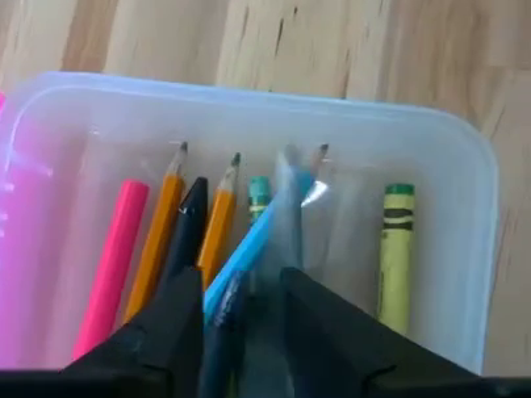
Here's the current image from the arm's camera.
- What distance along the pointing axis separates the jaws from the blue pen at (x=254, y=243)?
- 24 millimetres
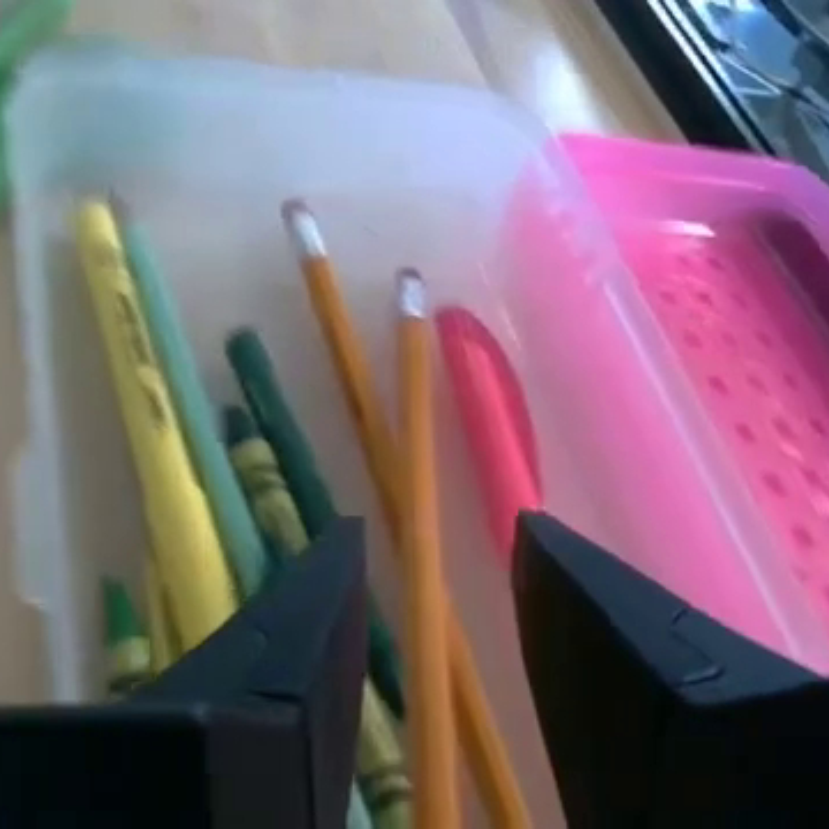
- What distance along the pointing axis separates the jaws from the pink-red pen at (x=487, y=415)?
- 68 millimetres
